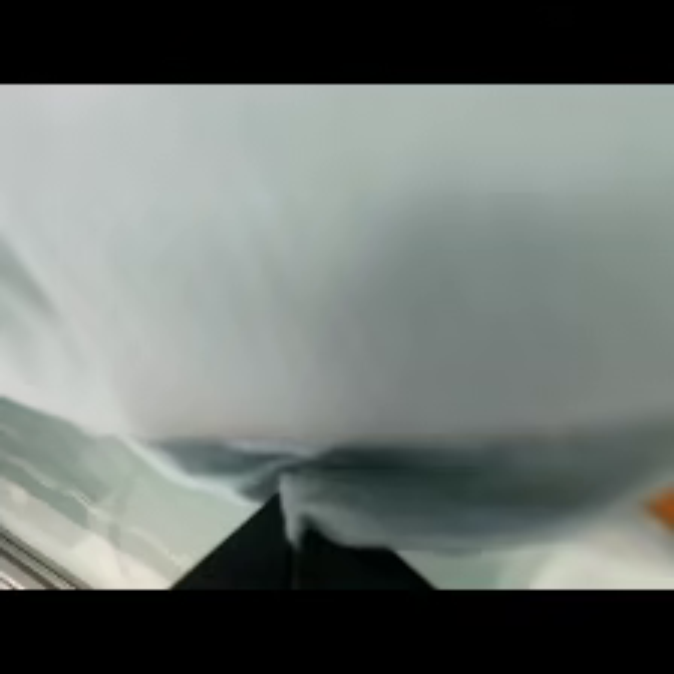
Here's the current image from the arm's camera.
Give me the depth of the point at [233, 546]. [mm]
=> ~151 mm.
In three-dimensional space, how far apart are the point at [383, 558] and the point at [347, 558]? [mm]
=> ~8 mm.
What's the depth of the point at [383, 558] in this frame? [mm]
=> ~144 mm.
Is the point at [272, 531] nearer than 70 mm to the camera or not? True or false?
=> False.
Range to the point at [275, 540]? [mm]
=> ~154 mm.
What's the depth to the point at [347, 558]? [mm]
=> ~144 mm.
